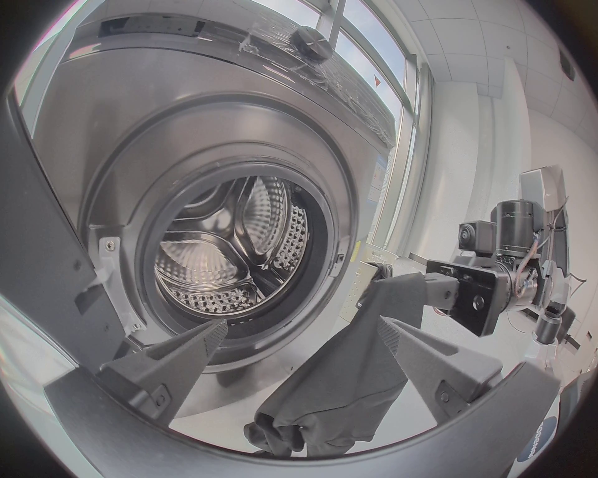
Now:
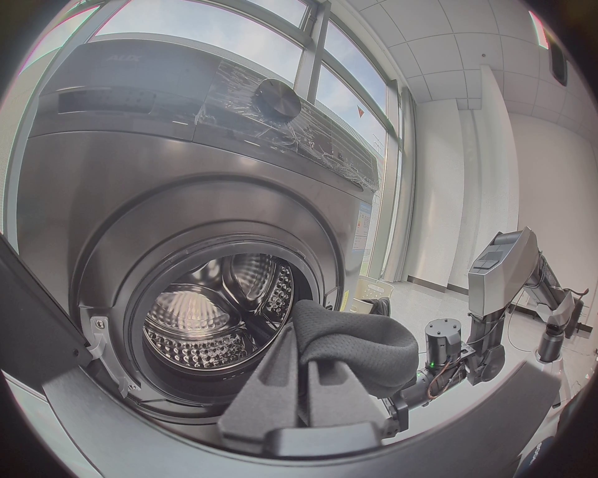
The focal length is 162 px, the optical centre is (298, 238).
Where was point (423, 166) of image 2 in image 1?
[436, 145]
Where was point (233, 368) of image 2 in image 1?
[242, 314]
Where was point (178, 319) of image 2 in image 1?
[186, 271]
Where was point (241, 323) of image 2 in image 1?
[248, 277]
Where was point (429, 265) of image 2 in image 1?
[431, 245]
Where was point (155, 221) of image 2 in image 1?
[189, 130]
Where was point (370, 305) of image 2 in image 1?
[375, 268]
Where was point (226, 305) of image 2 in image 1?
[236, 257]
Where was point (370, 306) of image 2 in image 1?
[375, 269]
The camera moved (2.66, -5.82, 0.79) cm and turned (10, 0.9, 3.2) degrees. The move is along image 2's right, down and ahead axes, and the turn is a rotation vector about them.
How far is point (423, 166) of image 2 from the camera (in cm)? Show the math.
Match in image 1: (436, 145)
Lens distortion: too large to triangulate
Estimated depth ≈ 184.5 cm
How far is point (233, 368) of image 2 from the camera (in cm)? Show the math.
Match in image 1: (242, 314)
Lens distortion: too large to triangulate
Estimated depth ≈ 28.6 cm
